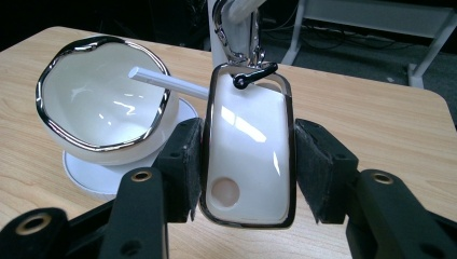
distance camera the white chrome-rimmed fob seen at <248, 164>
[1] 5 centimeters
[2] 9 centimeters
[3] 14 centimeters
Answer: [2]
30 centimeters of clearance, enough for the white bowl seen at <107, 113>?
[1] Yes
[2] No
Answer: [1]
What's the camera's distance to the white bowl seen at <107, 113>?
[1] 61 centimeters
[2] 28 centimeters
[3] 6 centimeters
[4] 13 centimeters
Answer: [2]
